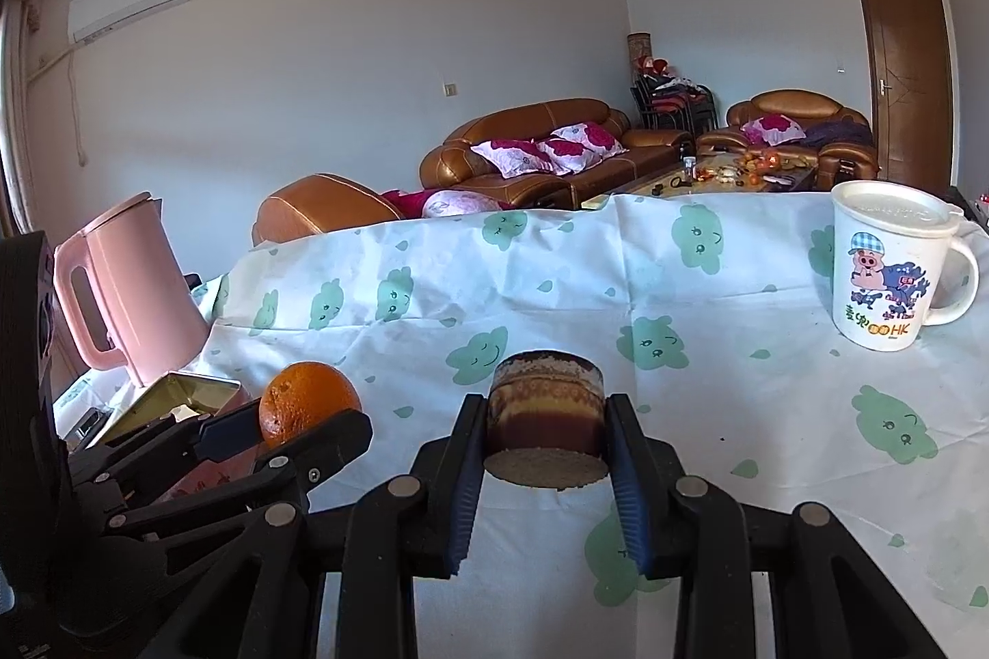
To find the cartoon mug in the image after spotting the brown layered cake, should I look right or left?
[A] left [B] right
B
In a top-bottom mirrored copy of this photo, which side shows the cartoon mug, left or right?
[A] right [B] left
A
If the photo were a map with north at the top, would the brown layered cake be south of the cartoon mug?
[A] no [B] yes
B
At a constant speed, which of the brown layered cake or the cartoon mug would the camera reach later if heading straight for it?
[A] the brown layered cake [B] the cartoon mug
B
